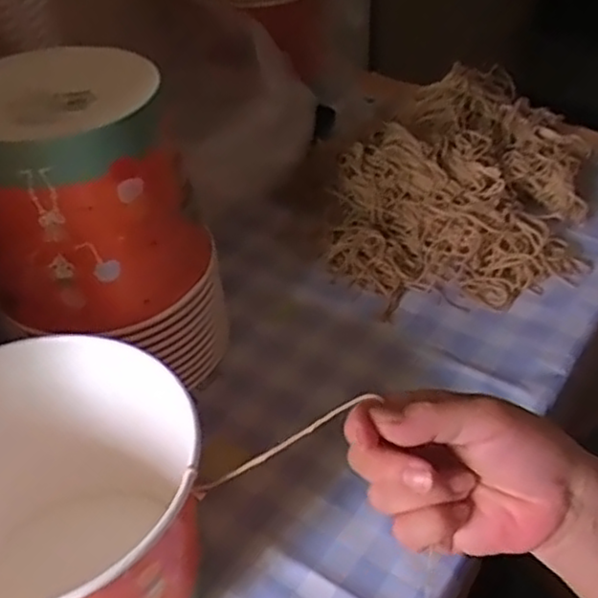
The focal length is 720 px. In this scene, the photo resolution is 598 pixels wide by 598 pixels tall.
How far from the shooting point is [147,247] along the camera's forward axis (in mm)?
468

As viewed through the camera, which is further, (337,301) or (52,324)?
(337,301)

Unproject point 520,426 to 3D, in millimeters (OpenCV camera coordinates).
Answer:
(103, 59, 329)

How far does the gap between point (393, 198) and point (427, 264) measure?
7.3 cm

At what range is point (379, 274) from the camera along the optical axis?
2.081ft

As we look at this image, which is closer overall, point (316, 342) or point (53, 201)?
point (53, 201)

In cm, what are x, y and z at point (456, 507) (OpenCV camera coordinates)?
(7.4, 9.8, 33.0)

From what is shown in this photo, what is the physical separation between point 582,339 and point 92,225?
39.7cm

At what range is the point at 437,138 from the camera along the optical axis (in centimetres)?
70.7

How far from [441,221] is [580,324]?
0.153 metres

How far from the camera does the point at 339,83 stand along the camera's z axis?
2.828 feet

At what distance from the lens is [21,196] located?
1.420 ft

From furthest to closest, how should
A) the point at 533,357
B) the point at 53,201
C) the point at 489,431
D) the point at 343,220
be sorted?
the point at 343,220 → the point at 533,357 → the point at 53,201 → the point at 489,431

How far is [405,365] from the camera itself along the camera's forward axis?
56.5 centimetres

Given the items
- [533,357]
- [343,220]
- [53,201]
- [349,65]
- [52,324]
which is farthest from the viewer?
[349,65]

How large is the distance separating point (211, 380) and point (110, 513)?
0.129 m

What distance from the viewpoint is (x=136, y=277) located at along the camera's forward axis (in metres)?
0.469

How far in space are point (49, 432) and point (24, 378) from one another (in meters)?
0.042

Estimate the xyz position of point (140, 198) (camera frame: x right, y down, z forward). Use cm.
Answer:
(-9.8, -6.1, 45.4)

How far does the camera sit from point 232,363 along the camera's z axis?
56.3 cm

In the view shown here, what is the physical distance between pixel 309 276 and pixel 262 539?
27.2cm

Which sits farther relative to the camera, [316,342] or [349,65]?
[349,65]

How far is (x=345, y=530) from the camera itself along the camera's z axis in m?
0.456
